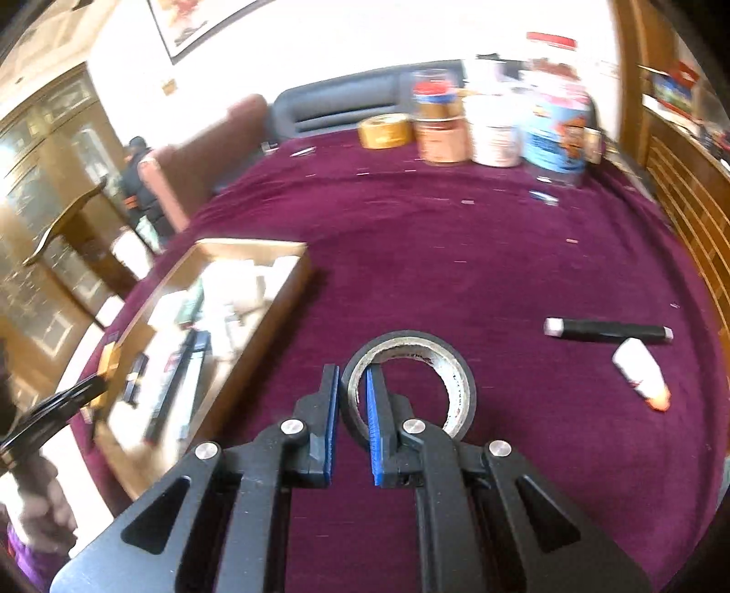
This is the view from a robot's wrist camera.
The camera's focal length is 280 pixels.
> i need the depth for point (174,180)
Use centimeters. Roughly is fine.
110
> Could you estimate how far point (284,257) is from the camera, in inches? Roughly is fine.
11
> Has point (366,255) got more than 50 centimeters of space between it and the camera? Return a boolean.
False
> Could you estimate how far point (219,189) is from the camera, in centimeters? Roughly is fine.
127
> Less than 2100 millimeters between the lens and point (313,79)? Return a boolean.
True
